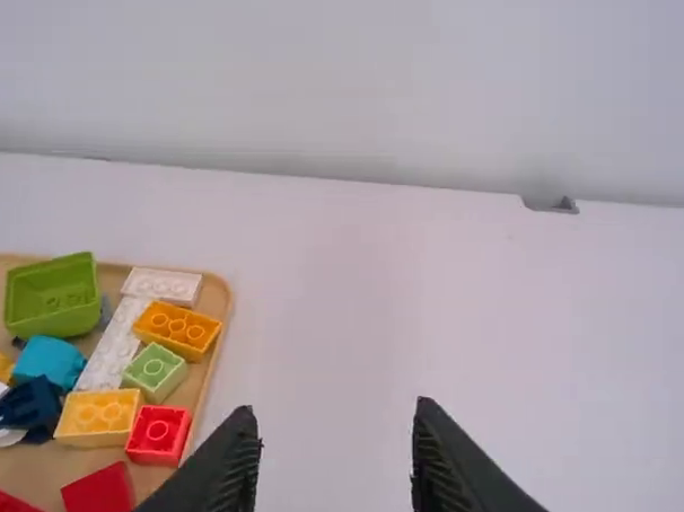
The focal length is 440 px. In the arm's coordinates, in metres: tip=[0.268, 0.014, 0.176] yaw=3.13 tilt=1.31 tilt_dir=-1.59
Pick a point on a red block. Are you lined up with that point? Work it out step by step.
Red block: pixel (159, 435)
Going straight down, the gripper lands: below the picture
Gap right in the picture ~ -0.106 m
Gap up in the picture ~ 0.096 m
Picture right, in the arm's axes = (cos(yaw), sin(yaw)) = (cos(3.13), sin(3.13)) = (-1.000, 0.012)
Picture up, in the arm's axes = (-sin(yaw), cos(yaw)) = (-0.012, -1.000)
Move = gap right * picture right + gap up * picture up = -0.106 * (-1.000, 0.012) + 0.096 * (-0.012, -1.000) = (0.105, -0.097) m
Goal = tip + move = (0.268, 0.014) + (0.105, -0.097) = (0.373, -0.083) m
Length of the move = sqrt(0.105**2 + (-0.097)**2) = 0.143 m
Lined up (within 0.02 m)? 0.143 >= 0.02, so no
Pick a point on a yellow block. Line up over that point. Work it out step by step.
Yellow block: pixel (101, 416)
Going straight down, the gripper lands: below the picture
Gap right in the picture ~ -0.146 m
Gap up in the picture ~ 0.104 m
Picture right, in the arm's axes = (cos(yaw), sin(yaw)) = (cos(3.13), sin(3.13)) = (-1.000, 0.012)
Picture up, in the arm's axes = (-sin(yaw), cos(yaw)) = (-0.012, -1.000)
Move = gap right * picture right + gap up * picture up = -0.146 * (-1.000, 0.012) + 0.104 * (-0.012, -1.000) = (0.145, -0.106) m
Goal = tip + move = (0.268, 0.014) + (0.145, -0.106) = (0.413, -0.092) m
Length of the move = sqrt(0.145**2 + (-0.106)**2) = 0.180 m
Lined up before the move (within 0.02 m)? 0.180 >= 0.02, so no
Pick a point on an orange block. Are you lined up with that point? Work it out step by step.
Orange block: pixel (177, 329)
Going straight down, the gripper lands: below the picture
Gap right in the picture ~ -0.117 m
Gap up in the picture ~ 0.185 m
Picture right, in the arm's axes = (cos(yaw), sin(yaw)) = (cos(3.13), sin(3.13)) = (-1.000, 0.012)
Picture up, in the arm's axes = (-sin(yaw), cos(yaw)) = (-0.012, -1.000)
Move = gap right * picture right + gap up * picture up = -0.117 * (-1.000, 0.012) + 0.185 * (-0.012, -1.000) = (0.115, -0.186) m
Goal = tip + move = (0.268, 0.014) + (0.115, -0.186) = (0.383, -0.172) m
Length of the move = sqrt(0.115**2 + (-0.186)**2) = 0.219 m
Lined up (within 0.02 m)? 0.219 >= 0.02, so no
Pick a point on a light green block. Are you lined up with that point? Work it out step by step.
Light green block: pixel (155, 372)
Going straight down, the gripper lands: below the picture
Gap right in the picture ~ -0.121 m
Gap up in the picture ~ 0.140 m
Picture right, in the arm's axes = (cos(yaw), sin(yaw)) = (cos(3.13), sin(3.13)) = (-1.000, 0.012)
Picture up, in the arm's axes = (-sin(yaw), cos(yaw)) = (-0.012, -1.000)
Move = gap right * picture right + gap up * picture up = -0.121 * (-1.000, 0.012) + 0.140 * (-0.012, -1.000) = (0.119, -0.141) m
Goal = tip + move = (0.268, 0.014) + (0.119, -0.141) = (0.387, -0.127) m
Length of the move = sqrt(0.119**2 + (-0.141)**2) = 0.185 m
Lined up (within 0.02 m)? 0.185 >= 0.02, so no
